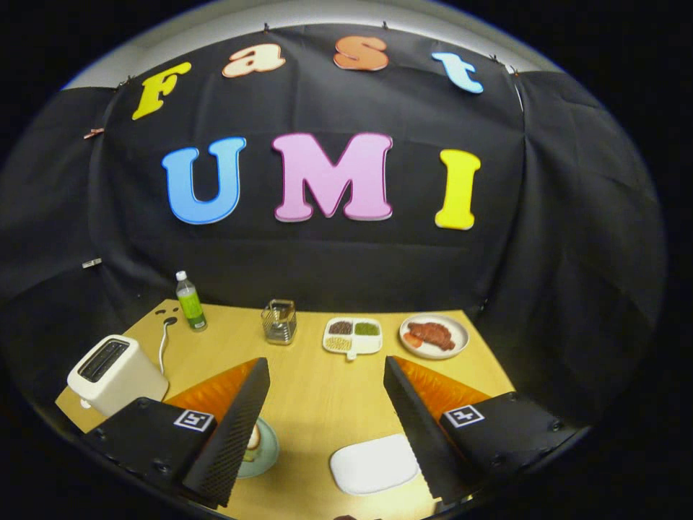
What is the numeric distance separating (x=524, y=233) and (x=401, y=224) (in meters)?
0.552

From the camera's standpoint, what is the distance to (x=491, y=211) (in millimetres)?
746

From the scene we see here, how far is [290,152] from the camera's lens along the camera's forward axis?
0.618 m

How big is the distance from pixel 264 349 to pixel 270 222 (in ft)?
1.404

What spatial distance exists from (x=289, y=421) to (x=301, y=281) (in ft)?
1.683

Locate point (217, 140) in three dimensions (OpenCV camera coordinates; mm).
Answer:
(-398, -446, 580)

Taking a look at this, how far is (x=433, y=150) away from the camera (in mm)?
648

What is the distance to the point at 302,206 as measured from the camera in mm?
681

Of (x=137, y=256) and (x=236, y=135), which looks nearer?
(x=236, y=135)

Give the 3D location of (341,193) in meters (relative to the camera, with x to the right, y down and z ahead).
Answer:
(-0.014, -0.224, 0.675)

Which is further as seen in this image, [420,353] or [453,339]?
[453,339]

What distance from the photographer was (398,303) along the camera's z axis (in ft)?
2.695

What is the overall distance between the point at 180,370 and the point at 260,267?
452 mm

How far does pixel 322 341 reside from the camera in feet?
1.950

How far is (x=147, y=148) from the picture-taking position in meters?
0.544

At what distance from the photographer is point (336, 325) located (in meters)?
0.645

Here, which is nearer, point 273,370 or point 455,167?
point 273,370
